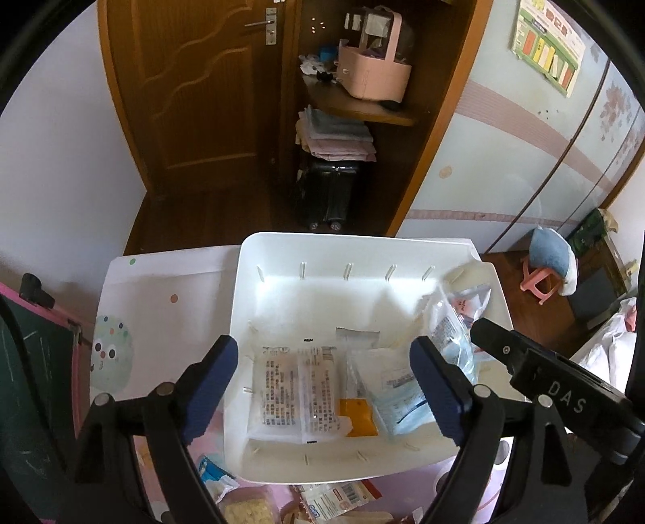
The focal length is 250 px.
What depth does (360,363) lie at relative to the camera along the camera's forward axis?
238mm

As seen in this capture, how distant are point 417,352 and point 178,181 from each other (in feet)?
5.10

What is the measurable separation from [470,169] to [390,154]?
0.990 feet

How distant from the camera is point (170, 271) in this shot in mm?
323

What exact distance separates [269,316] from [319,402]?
0.13 metres

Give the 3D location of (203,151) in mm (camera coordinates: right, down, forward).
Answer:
(-633, -658, 1120)

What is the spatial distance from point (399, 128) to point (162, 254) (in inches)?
30.37

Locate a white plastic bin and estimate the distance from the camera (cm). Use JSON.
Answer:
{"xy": [282, 258], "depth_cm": 29.8}

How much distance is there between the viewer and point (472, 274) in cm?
31.0

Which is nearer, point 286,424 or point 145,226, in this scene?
point 286,424

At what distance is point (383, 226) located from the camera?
0.95 m

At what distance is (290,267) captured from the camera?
0.31m

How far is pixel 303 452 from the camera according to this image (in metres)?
0.21

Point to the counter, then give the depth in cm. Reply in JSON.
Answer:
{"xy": [161, 290], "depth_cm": 30.6}

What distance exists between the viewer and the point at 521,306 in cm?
116.8

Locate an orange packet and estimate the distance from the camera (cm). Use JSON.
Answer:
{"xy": [357, 417], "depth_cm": 23.2}

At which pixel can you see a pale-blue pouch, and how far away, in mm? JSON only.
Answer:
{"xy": [399, 399], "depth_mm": 222}

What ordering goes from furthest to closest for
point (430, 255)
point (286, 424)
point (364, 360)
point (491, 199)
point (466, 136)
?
point (491, 199) → point (466, 136) → point (430, 255) → point (364, 360) → point (286, 424)

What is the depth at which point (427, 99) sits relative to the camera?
514 mm

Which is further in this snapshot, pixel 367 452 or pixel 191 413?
pixel 367 452

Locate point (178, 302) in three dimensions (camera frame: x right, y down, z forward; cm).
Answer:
(-19.6, 4.0, 30.2)
